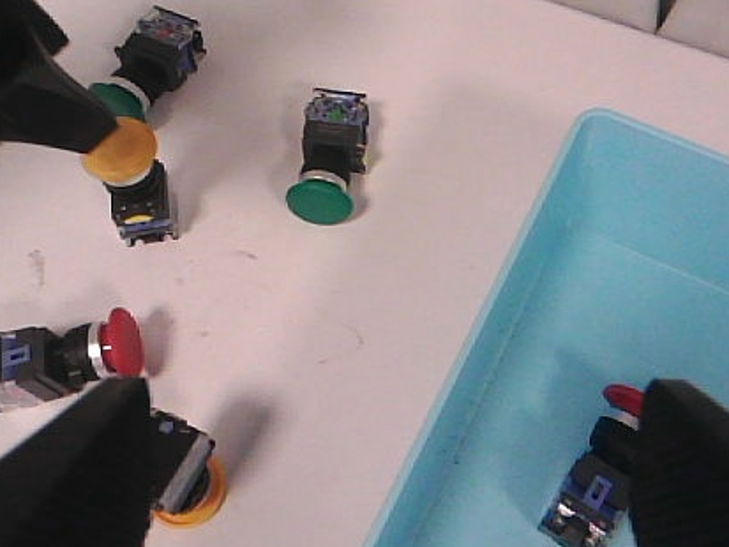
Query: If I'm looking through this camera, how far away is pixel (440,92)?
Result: 55.7 centimeters
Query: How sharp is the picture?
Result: Somewhat soft and grainy
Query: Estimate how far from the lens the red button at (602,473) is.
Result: 40.2 centimeters
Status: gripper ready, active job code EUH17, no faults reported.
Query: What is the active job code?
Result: EUH17
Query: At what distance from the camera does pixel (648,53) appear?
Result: 56.2 centimeters
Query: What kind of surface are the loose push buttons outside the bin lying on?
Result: They are lying on a flat, whitish tabletop.
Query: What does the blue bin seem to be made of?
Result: Plastic
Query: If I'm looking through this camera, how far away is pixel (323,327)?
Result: 48.7 centimeters
